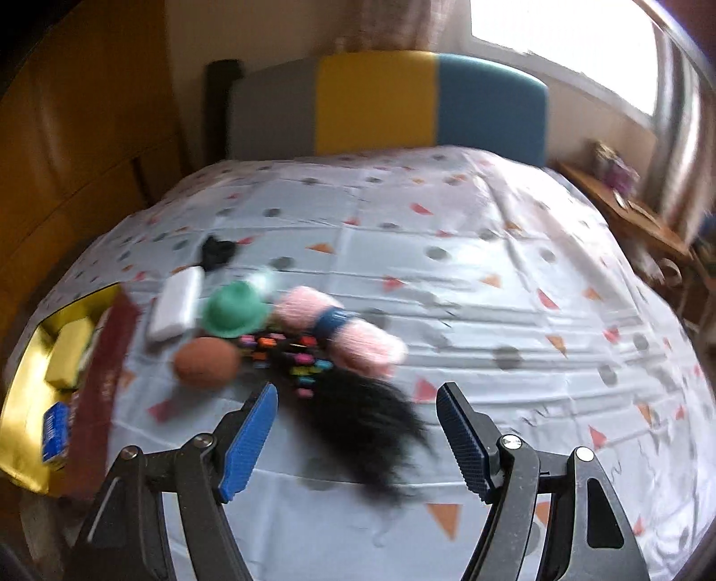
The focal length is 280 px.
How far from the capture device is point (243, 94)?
0.713 meters

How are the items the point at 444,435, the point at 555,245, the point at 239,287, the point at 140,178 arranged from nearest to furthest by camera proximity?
the point at 444,435
the point at 239,287
the point at 555,245
the point at 140,178

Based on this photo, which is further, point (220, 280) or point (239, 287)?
point (220, 280)

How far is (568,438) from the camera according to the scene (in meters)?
0.173

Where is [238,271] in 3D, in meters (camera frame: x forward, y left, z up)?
(0.333, 0.153, 0.053)

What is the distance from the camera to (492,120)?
0.606 metres

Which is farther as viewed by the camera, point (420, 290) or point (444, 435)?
point (420, 290)

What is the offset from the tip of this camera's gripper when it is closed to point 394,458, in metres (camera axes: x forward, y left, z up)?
(0.047, -0.026, -0.068)

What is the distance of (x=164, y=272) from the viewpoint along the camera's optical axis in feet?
1.133

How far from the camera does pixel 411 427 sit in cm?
18.8

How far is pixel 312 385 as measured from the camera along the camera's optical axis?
20.3 centimetres

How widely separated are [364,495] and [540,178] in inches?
26.69

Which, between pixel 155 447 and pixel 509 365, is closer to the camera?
pixel 155 447

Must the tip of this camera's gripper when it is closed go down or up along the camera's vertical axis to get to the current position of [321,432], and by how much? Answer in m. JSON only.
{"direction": "down", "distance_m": 0.057}

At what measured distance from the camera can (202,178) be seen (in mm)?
673

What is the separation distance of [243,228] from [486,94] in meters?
0.790

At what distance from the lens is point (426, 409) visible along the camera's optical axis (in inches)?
8.27

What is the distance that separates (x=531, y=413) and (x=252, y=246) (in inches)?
15.85

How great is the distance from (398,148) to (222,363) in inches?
30.88

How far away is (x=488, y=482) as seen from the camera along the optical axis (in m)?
0.061

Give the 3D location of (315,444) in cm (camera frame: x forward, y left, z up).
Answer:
(19.1, 3.1, -10.1)

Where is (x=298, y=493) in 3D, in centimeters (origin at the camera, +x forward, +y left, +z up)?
(16.4, 4.2, -13.0)

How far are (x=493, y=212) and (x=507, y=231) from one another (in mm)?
51

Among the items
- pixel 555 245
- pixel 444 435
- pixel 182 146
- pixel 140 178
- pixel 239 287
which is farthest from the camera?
pixel 182 146

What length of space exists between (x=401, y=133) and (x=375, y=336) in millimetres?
756

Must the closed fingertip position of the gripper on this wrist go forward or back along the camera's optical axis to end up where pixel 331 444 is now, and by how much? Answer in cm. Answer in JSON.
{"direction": "forward", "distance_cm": 6.2}

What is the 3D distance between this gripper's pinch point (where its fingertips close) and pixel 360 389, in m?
0.065
